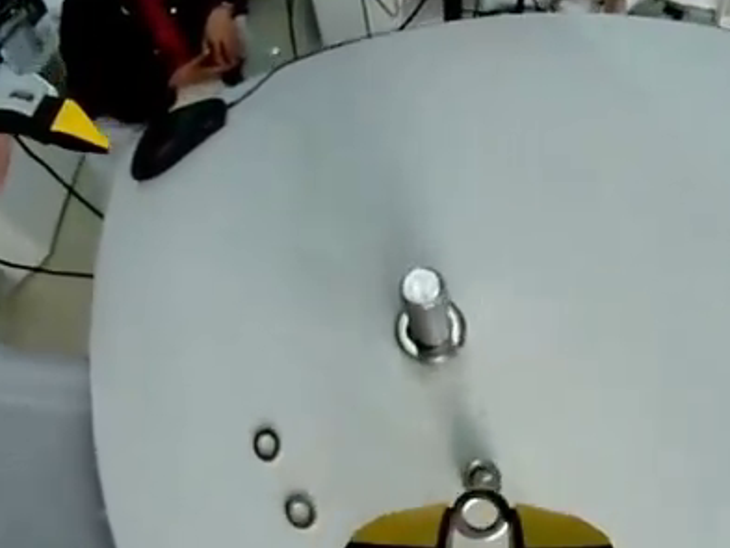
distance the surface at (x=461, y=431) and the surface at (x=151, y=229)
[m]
about 0.297 meters
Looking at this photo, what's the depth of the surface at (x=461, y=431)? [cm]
about 18.3 centimeters
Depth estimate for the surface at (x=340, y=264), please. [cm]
about 24.4 centimeters
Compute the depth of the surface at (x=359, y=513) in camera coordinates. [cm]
about 17.6 centimeters
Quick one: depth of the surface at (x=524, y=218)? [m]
about 0.232 meters
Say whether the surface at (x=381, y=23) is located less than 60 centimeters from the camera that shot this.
nope
